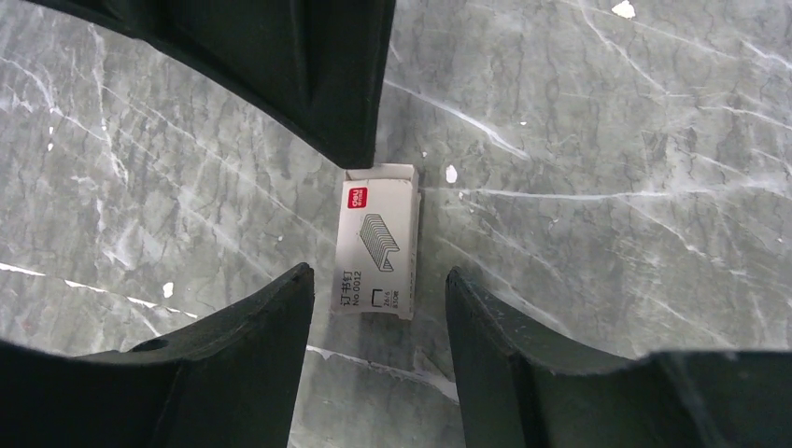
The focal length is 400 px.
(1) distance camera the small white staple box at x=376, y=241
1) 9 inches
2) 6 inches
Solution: 2
